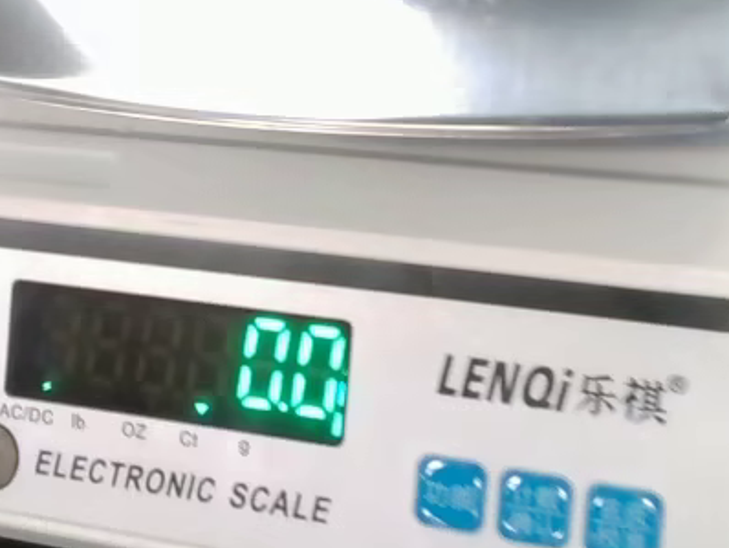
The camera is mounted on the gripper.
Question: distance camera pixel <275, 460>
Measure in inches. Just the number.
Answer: 9.2

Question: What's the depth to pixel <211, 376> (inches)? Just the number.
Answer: 9.3

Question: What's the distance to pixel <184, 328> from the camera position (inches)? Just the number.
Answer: 9.3

